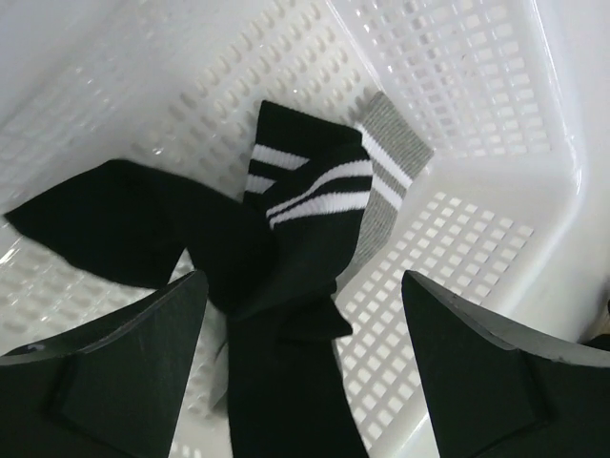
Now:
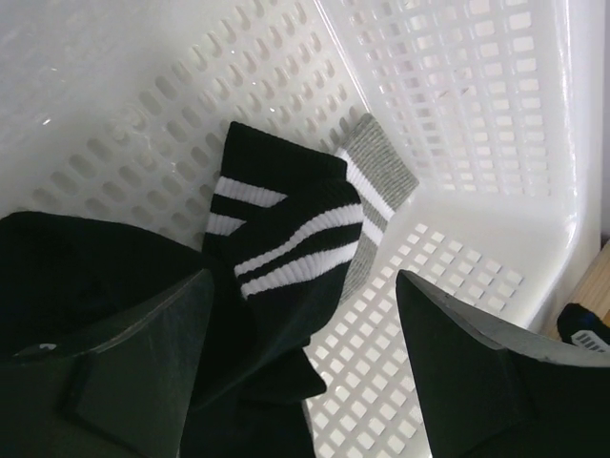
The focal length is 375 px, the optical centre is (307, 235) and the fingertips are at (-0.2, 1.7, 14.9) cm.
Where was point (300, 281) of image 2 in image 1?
[317, 217]
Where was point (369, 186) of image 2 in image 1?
[385, 156]
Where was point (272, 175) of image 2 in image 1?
[296, 143]
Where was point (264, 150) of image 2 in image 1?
[290, 123]
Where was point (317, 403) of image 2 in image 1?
[347, 348]
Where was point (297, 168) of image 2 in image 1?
[318, 137]
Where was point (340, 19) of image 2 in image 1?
[349, 14]
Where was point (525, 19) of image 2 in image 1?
[502, 10]
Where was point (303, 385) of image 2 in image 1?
[332, 327]
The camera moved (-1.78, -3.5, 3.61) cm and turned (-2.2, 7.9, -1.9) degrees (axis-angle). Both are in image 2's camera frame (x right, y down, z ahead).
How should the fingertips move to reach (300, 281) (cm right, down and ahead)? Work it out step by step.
Match in image 1: (317, 217)
Lens distortion: small
Without the rotation = (317, 217) rotated by (2.2, -7.9, 1.9) degrees = (266, 202)
Shift in y = 202 − 281 = -79 px
Pixels from centre = 202 − 235 = -33 px
Depth = (focal length × move down − pixels from centre × move ahead) ÷ shift = (375 × (-3.5) − (-33) × 3.61) ÷ (-79) = (-1312.5 − (-119.13)) ÷ (-79) = -1193.37 ÷ (-79) = 15.1 cm
Right of the camera = (x − centre x) × depth ÷ focal length = (300 − 307) × 15.1 ÷ 375 = -0.3 cm
Down from the camera = (y − centre y) × depth ÷ focal length = (281 − 235) × 15.1 ÷ 375 = 1.9 cm
Offset = (right, down, depth) − fingertips = (-0.3, 1.9, 15.1) − (-0.2, 1.7, 14.9) = (-0.1, 0.2, 0.2) cm
Between the fingers? yes
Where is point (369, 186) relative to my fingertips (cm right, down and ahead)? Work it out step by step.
Match in image 1: (385, 156)
Lens distortion: small
Without the rotation = (385, 156) rotated by (2.2, -7.9, 1.9) degrees = (335, 144)
Shift in y = 144 − 186 = -42 px
Pixels from centre = 144 − 235 = -91 px
Depth = (focal length × move down − pixels from centre × move ahead) ÷ shift = (375 × (-3.5) − (-91) × 3.61) ÷ (-42) = (-1312.5 − (-328.51)) ÷ (-42) = -983.99 ÷ (-42) = 23.4 cm
Right of the camera = (x − centre x) × depth ÷ focal length = (369 − 307) × 23.4 ÷ 375 = 3.9 cm
Down from the camera = (y − centre y) × depth ÷ focal length = (186 − 235) × 23.4 ÷ 375 = -3.1 cm
Offset = (right, down, depth) − fingertips = (3.9, -3.1, 23.4) − (-0.2, 1.7, 14.9) = (4.1, -4.8, 8.5) cm
Between the fingers? no
